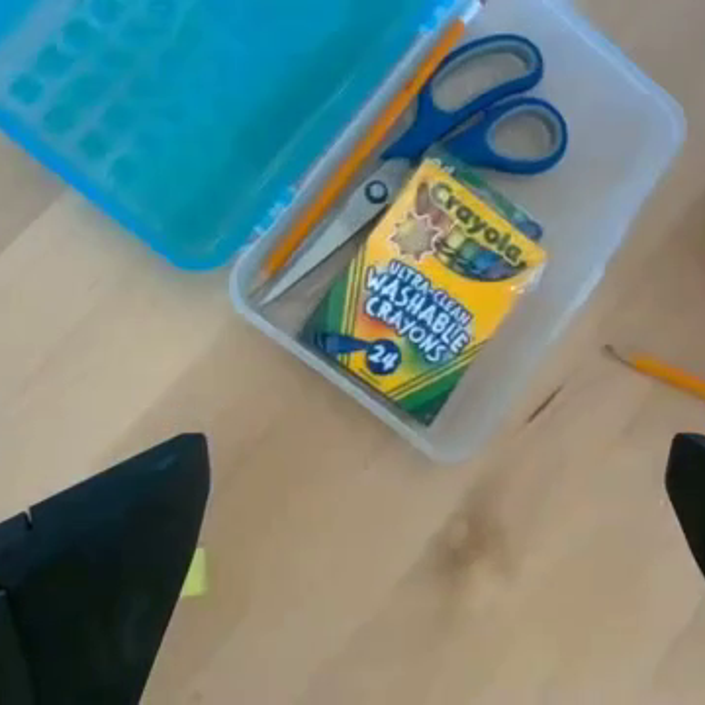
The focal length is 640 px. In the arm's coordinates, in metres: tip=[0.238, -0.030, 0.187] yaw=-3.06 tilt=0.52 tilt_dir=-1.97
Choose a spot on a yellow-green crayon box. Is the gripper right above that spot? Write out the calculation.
Yellow-green crayon box: at (433, 292)
Going straight down, the gripper lands at: (290, 445)
Error right in the picture ≈ 0.058 m
Error up in the picture ≈ 0.068 m
Picture right, in the arm's axes = (cos(yaw), sin(yaw)) = (cos(-3.06), sin(-3.06)) = (-0.997, -0.082)
Picture up, in the arm's axes = (-sin(yaw), cos(yaw)) = (0.082, -0.997)
Move = error right * picture right + error up * picture up = 0.058 * (-0.997, -0.082) + 0.068 * (0.082, -0.997) = (-0.052, -0.073) m
New position = tip + move = (0.238, -0.030) + (-0.052, -0.073) = (0.186, -0.103) m
Distance to move = sqrt((-0.052)^2 + (-0.073)^2) = 0.090 m
Lined up (within 0.02 m)? 0.090 >= 0.02, so no
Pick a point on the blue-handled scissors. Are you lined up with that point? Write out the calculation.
Blue-handled scissors: at (472, 122)
Going straight down, the gripper lands at: (290, 445)
Error right in the picture ≈ 0.090 m
Error up in the picture ≈ 0.163 m
Picture right, in the arm's axes = (cos(yaw), sin(yaw)) = (cos(-3.06), sin(-3.06)) = (-0.997, -0.082)
Picture up, in the arm's axes = (-sin(yaw), cos(yaw)) = (0.082, -0.997)
Move = error right * picture right + error up * picture up = 0.090 * (-0.997, -0.082) + 0.163 * (0.082, -0.997) = (-0.076, -0.170) m
New position = tip + move = (0.238, -0.030) + (-0.076, -0.170) = (0.162, -0.200) m
Distance to move = sqrt((-0.076)^2 + (-0.170)^2) = 0.186 m
Lined up (within 0.02 m)? 0.186 >= 0.02, so no
